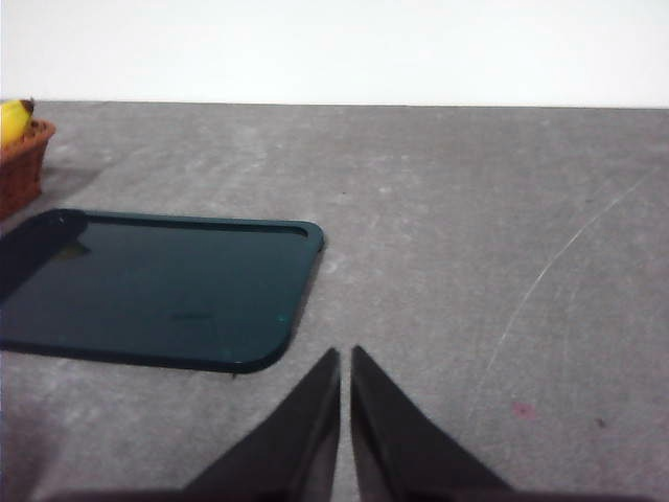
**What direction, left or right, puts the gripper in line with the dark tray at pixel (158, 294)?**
Left

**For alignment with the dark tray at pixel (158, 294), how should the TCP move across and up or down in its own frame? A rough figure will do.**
Left 13 centimetres; down 8 centimetres

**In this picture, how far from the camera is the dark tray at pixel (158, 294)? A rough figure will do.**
33 centimetres

